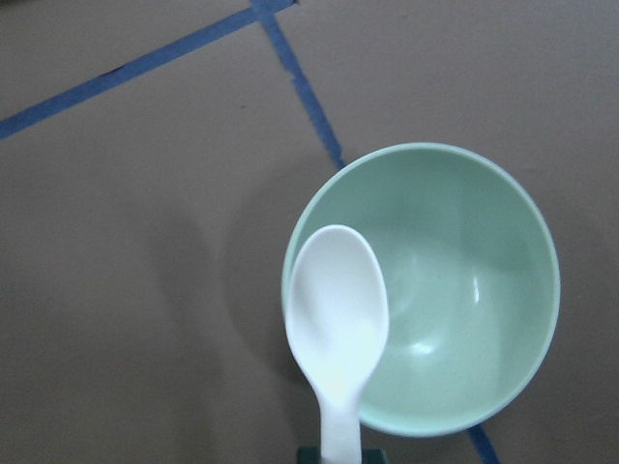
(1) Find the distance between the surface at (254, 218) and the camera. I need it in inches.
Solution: 10.3
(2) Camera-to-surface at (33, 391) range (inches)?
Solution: 9.6
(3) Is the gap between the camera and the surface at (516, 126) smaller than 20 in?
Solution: Yes
